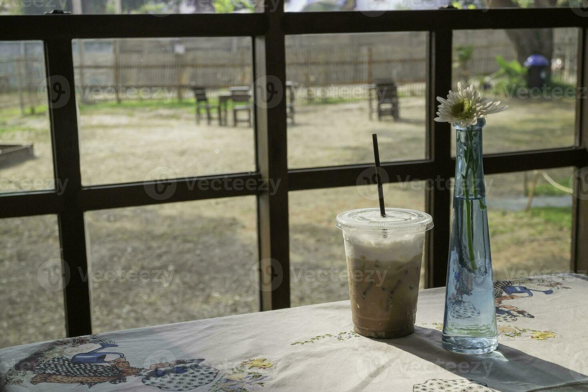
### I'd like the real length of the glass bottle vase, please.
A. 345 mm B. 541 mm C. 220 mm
C

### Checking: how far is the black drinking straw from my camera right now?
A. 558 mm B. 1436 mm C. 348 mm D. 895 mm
D

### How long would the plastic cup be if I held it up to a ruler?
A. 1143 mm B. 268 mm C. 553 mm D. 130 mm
D

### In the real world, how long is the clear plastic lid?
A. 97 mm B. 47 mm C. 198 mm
A

